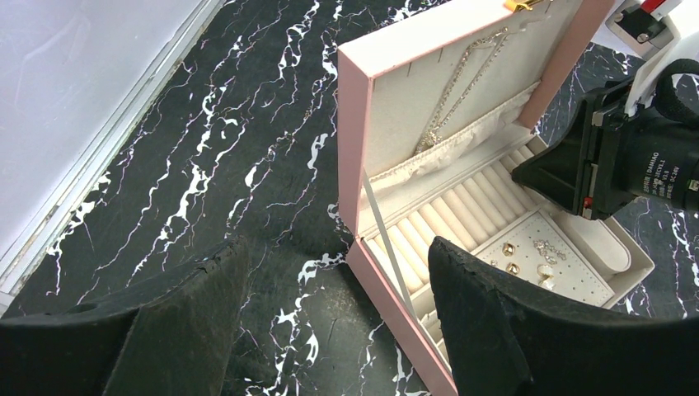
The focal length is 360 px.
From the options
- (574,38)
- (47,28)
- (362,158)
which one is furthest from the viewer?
(47,28)

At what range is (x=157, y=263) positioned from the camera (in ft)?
1.17

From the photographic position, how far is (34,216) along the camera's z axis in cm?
36.9

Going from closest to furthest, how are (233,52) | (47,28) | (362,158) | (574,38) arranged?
(362,158), (574,38), (47,28), (233,52)

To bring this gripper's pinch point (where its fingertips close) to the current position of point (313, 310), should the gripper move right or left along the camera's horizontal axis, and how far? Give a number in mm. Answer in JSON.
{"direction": "left", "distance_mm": 27}

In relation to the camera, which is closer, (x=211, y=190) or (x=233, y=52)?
(x=211, y=190)

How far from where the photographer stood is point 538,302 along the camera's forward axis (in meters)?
0.08

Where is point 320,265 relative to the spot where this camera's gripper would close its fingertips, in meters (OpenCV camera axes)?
(-0.022, 0.049, 0.226)

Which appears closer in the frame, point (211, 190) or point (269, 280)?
point (269, 280)

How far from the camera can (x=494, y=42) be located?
23.8 centimetres

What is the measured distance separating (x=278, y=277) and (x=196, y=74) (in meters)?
0.28

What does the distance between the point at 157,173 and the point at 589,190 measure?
1.362 feet

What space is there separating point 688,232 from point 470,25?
0.47 metres

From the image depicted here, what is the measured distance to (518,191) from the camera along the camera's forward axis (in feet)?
1.17

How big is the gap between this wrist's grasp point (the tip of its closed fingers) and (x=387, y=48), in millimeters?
99

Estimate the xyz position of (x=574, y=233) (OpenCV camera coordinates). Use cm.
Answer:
(21.6, 3.0, 33.1)

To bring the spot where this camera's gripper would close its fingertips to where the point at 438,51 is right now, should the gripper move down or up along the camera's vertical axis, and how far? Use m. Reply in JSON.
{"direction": "up", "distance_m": 0.107}

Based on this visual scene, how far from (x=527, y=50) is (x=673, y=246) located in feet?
1.15

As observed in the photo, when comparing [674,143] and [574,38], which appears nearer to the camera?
[674,143]

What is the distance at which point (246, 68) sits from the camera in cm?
46.2

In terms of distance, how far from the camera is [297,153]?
1.388 ft

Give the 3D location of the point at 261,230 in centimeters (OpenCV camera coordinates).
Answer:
(-8.7, 3.1, 38.2)

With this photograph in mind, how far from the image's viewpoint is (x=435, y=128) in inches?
11.23

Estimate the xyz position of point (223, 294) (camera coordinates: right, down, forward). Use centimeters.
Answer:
(-4.0, 3.1, 11.8)

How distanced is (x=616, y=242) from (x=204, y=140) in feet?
1.45

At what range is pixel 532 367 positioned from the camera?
69 millimetres

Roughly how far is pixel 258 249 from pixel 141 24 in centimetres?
31.5
